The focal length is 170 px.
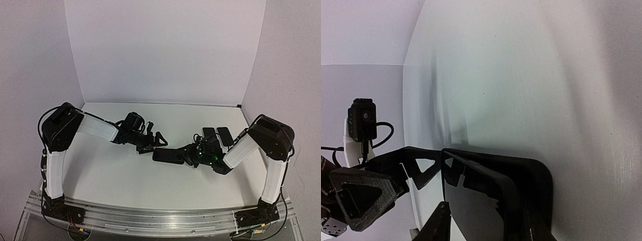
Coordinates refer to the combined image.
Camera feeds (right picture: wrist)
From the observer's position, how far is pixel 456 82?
19.0 centimetres

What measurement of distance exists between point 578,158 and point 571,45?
0.181 ft

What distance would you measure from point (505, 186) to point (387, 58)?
77.3 centimetres

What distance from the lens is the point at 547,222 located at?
80 millimetres

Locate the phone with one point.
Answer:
(476, 211)

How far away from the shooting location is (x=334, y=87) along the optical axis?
1.864 ft

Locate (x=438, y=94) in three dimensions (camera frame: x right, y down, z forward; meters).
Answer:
(-0.057, -0.038, 0.244)

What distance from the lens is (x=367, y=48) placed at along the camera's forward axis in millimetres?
553

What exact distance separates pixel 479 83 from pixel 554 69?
7.6 centimetres

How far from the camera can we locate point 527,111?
10.0 cm

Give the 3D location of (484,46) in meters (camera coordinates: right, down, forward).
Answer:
(0.006, -0.063, 0.138)

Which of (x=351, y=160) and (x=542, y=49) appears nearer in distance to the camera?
(x=542, y=49)

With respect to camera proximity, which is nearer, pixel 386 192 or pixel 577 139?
pixel 577 139

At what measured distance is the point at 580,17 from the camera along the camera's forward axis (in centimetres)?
6.4

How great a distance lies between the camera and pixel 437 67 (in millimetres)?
250

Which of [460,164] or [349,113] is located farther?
[349,113]

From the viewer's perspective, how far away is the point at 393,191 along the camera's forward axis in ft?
0.401

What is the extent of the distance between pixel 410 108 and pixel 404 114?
21.2 centimetres
